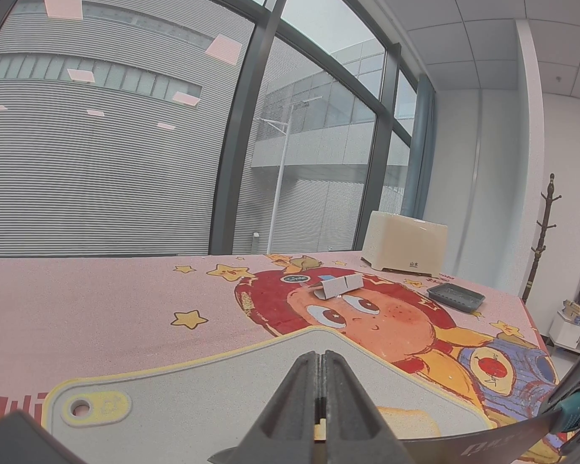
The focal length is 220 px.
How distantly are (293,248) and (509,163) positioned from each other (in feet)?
8.668

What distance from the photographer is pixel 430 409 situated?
0.114 meters

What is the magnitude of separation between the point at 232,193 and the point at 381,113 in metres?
1.815

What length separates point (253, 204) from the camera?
130.2cm

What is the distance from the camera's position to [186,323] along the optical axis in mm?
203

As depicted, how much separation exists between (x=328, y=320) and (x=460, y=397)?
17.0cm

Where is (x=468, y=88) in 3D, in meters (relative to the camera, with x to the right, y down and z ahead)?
(2.277, -1.947, 2.028)

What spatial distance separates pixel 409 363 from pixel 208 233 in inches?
46.37

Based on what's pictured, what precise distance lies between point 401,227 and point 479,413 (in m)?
0.491

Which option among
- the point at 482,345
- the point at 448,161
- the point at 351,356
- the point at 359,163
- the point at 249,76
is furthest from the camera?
the point at 448,161

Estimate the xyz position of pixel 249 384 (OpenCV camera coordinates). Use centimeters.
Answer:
(-3.2, 11.0, 13.8)

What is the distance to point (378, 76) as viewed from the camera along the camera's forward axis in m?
1.888

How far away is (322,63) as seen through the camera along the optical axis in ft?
4.483

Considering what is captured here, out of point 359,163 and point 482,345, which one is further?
point 359,163

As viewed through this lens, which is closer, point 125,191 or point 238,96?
point 125,191

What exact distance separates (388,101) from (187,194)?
2.100 meters

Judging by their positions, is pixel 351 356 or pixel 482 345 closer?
pixel 351 356

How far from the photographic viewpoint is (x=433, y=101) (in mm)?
2347

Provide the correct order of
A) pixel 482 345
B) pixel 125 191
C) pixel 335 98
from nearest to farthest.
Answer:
pixel 482 345, pixel 125 191, pixel 335 98

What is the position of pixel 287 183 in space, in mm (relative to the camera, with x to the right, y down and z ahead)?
(-20, -320, 1437)

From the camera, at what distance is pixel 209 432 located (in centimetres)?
9.3

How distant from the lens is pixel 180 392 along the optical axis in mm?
118

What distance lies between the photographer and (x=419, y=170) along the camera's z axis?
2369 millimetres
